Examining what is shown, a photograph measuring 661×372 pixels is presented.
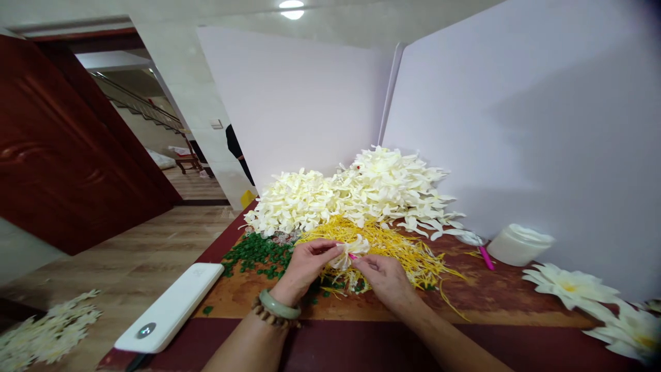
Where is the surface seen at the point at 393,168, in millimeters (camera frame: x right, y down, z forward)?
(184, -61, 425)

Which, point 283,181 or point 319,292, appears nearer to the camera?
point 319,292

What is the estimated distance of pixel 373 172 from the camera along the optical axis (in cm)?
44.2

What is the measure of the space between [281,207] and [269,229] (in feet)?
0.290

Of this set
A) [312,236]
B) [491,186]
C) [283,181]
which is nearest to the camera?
[312,236]

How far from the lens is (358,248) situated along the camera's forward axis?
314mm

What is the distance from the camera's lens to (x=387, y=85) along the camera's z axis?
1.672ft

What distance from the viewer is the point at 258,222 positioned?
1.598 feet

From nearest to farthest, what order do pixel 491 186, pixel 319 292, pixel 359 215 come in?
pixel 319 292
pixel 359 215
pixel 491 186

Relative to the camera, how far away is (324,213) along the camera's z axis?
1.445 feet

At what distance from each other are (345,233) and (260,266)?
0.218 m

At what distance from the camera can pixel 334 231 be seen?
39.4cm

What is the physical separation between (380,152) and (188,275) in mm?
602

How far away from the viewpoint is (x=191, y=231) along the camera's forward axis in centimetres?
177.6

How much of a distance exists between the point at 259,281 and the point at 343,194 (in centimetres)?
36.7

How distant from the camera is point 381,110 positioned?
56.3 centimetres

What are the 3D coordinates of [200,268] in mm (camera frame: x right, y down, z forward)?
(-255, 227, 336)

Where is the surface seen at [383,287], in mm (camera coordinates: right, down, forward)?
(83, 184, 221)

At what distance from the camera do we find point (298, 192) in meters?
0.474

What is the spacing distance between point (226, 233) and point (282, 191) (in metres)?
0.232

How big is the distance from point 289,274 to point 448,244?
403mm
